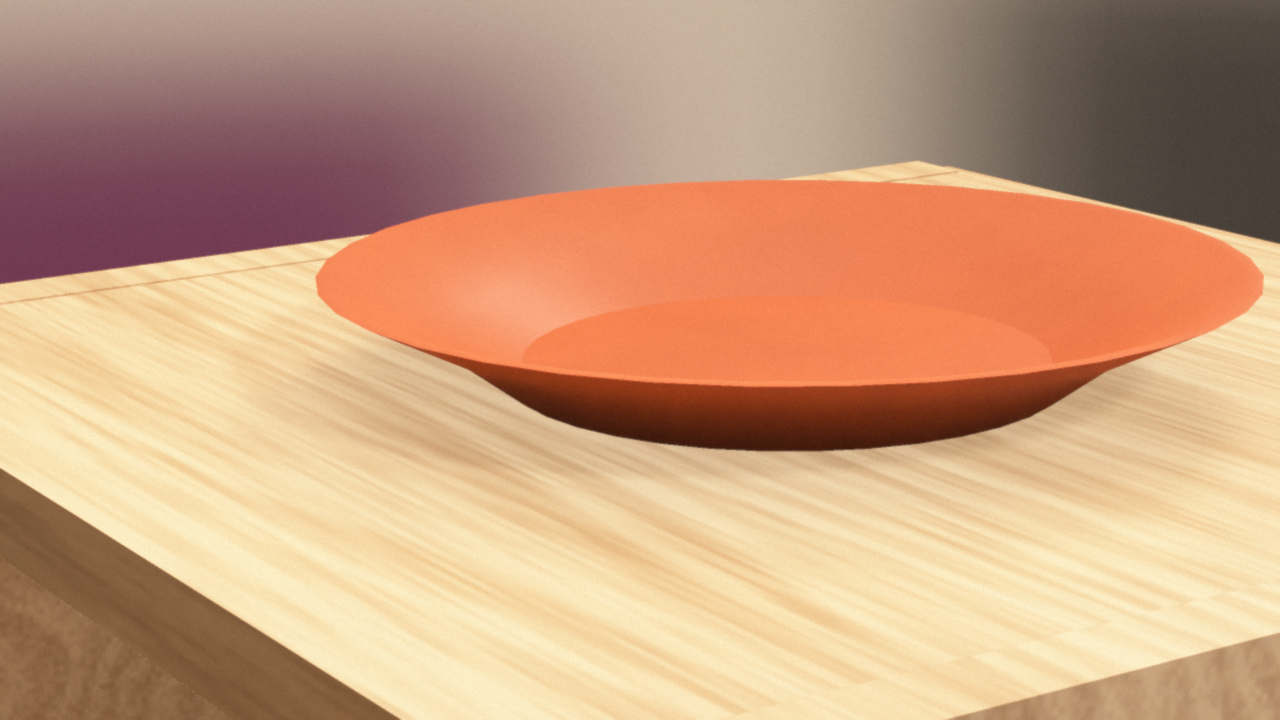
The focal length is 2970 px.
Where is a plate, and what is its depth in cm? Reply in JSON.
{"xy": [789, 305], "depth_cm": 61.5}
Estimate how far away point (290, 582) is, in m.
0.456
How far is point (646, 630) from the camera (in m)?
0.433
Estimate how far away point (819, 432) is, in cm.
51.5
